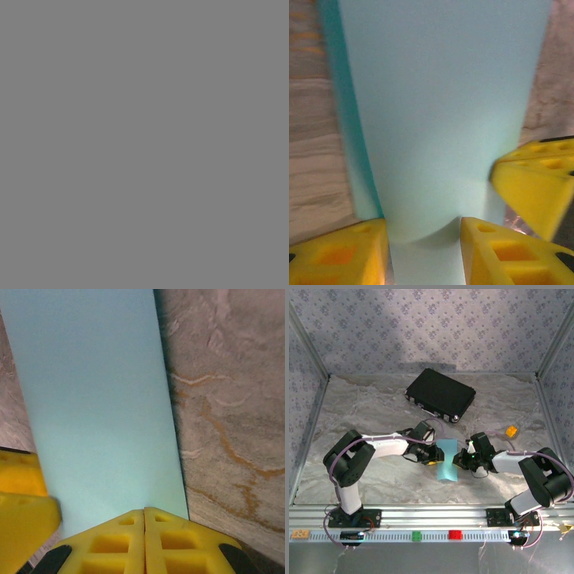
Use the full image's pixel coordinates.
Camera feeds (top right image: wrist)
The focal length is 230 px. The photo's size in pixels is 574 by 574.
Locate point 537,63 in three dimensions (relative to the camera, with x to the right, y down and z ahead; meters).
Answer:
(0.054, -0.040, 0.122)

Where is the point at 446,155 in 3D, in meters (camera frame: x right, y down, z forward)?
(0.006, 0.006, 0.102)

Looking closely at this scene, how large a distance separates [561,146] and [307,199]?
5.18 inches

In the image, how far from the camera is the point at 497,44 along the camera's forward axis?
98 millimetres

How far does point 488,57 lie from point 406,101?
4.2cm

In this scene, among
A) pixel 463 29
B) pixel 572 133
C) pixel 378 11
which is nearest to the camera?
pixel 378 11

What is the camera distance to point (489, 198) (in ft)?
0.46

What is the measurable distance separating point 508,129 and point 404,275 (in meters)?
0.09

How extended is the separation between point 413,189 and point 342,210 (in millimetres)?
30

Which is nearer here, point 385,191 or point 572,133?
point 385,191

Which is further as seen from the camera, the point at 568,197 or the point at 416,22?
the point at 568,197

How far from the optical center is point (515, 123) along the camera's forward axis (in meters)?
0.13

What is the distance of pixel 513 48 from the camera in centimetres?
10.5

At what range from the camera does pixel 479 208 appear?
0.14 meters

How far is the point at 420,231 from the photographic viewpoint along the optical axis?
0.11 metres

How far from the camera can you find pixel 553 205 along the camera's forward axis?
0.10m

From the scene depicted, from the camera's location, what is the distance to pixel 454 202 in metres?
0.12

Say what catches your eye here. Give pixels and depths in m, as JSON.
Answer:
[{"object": "sheet", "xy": [441, 119], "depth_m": 0.093}]
